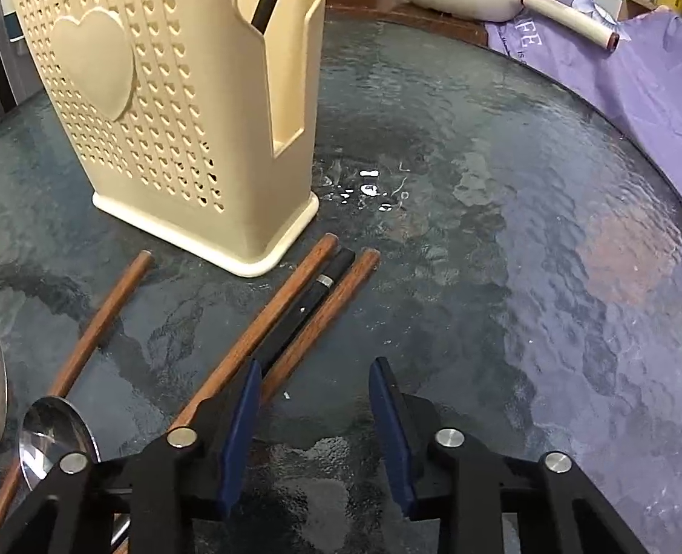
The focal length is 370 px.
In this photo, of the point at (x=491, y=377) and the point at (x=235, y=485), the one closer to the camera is the point at (x=235, y=485).
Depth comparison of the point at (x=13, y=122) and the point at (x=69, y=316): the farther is the point at (x=13, y=122).
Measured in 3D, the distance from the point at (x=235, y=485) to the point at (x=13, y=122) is 475 mm.
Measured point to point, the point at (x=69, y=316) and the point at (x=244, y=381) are 112 mm apart.
